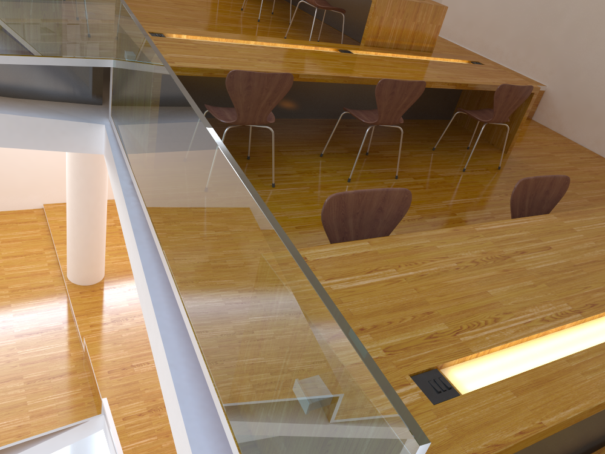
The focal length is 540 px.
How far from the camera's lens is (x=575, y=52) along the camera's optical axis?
541 centimetres

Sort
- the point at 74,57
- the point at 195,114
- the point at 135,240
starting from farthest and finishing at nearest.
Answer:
1. the point at 74,57
2. the point at 135,240
3. the point at 195,114

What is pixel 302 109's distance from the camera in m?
4.26

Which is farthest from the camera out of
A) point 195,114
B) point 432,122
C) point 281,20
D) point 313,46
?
point 281,20

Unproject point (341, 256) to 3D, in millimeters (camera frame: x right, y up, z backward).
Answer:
(118, -91, -1629)

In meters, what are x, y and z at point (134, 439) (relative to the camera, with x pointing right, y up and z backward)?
(-1.47, -1.86, -4.70)

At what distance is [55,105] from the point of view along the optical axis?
3531 millimetres

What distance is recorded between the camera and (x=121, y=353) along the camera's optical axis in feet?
17.9

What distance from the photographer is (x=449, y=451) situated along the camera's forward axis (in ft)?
3.63

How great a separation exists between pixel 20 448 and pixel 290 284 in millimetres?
4665

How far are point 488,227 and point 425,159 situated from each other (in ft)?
7.25

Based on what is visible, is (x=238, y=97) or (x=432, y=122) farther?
(x=432, y=122)

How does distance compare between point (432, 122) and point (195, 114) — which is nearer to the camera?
point (195, 114)

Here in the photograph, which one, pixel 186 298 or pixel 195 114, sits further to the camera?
pixel 186 298

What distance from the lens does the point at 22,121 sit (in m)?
3.26

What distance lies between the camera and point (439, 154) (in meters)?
4.32

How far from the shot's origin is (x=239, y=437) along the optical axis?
66.0 inches

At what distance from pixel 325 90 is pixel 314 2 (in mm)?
818

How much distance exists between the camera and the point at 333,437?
1153 mm

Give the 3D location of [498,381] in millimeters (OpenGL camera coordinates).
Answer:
(480, -378, -1317)

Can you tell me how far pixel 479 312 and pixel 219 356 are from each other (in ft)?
2.80

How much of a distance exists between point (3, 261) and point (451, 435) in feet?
21.9

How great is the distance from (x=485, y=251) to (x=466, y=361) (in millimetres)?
579
